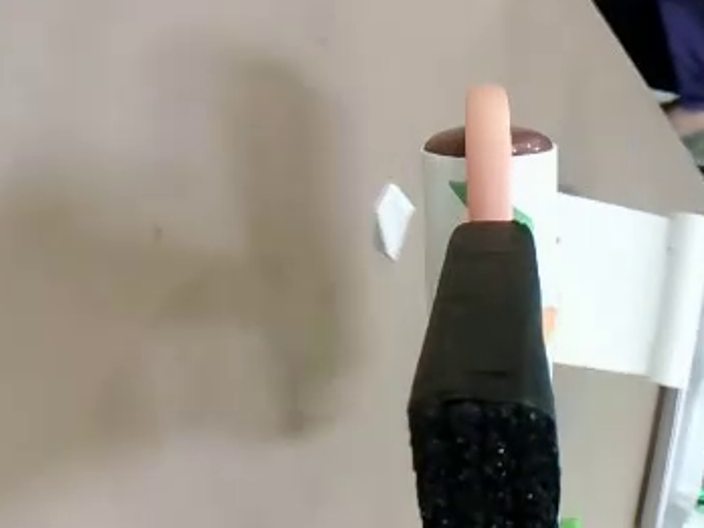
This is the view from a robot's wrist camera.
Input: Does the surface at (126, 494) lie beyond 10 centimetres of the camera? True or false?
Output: True
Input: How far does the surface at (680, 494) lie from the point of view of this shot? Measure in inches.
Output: Roughly 38.3 inches.
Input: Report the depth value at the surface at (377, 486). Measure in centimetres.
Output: It's roughly 32.2 centimetres from the lens.
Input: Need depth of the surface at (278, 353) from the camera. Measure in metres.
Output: Estimated at 0.263 metres.
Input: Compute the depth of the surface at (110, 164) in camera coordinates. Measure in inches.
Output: I'd say 7.9 inches.
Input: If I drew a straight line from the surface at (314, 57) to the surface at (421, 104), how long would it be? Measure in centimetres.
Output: Close to 7.3 centimetres.
